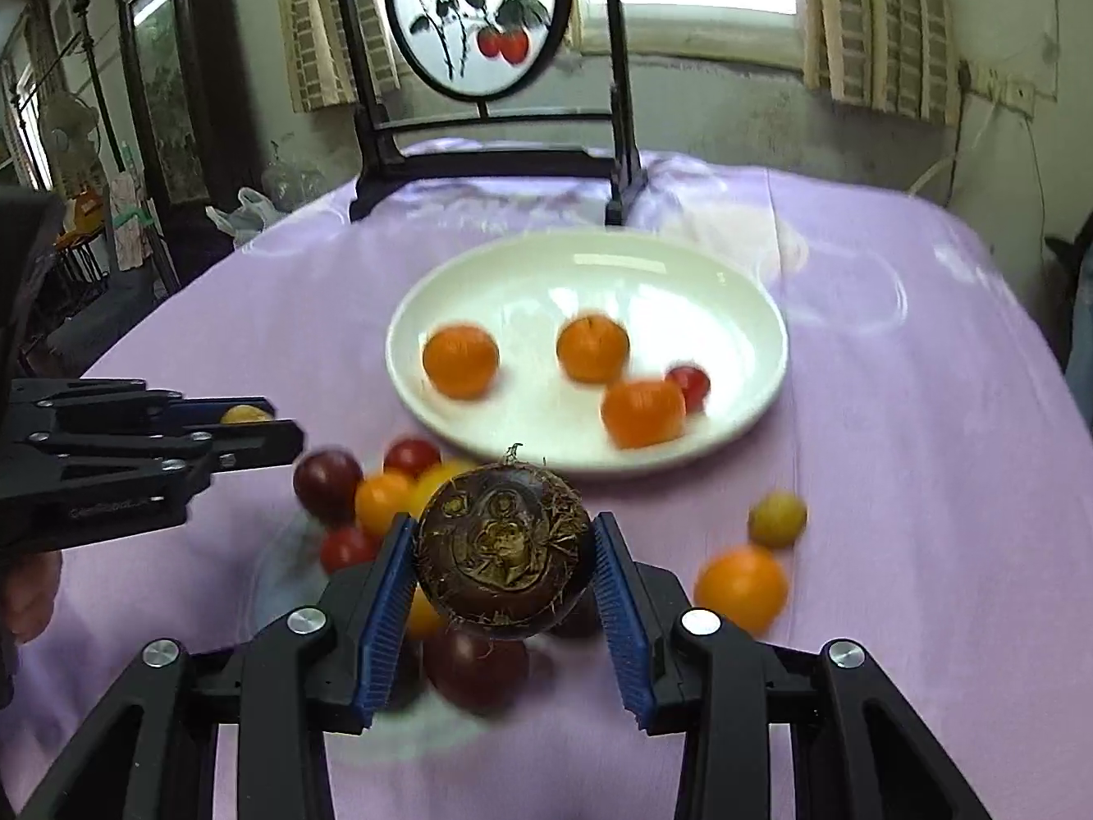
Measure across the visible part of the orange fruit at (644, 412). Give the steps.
Physical size ≈ 4.2 cm
Opposite edges: (602, 417), (685, 408)
Size in the image = √((685 − 602)² + (417 − 408)²) = 83 px
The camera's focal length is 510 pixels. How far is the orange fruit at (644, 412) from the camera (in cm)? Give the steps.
Distance = focal length × physical size ÷ size in the image = 510 × 4.2 ÷ 83 = 25.8 cm
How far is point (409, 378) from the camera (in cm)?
29.5
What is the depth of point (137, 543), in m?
0.25
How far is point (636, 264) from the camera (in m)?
0.39
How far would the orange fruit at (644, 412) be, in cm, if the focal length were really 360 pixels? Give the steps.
Distance = focal length × physical size ÷ size in the image = 360 × 4.2 ÷ 83 = 18.2 cm
